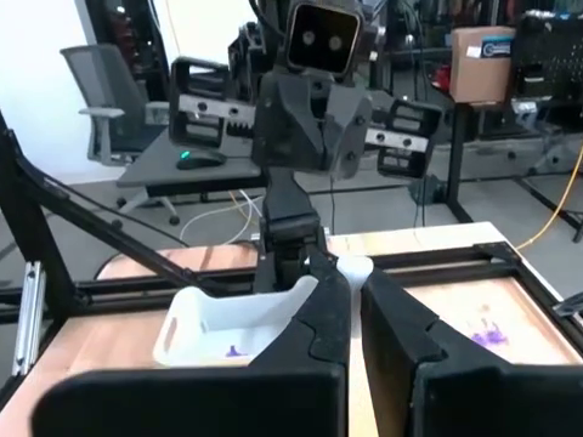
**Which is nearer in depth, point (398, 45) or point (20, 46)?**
point (20, 46)

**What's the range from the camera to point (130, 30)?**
10.7 ft

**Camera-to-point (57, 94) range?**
10.0 ft

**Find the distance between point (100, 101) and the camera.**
8.2 ft

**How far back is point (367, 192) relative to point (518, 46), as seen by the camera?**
3.8 ft

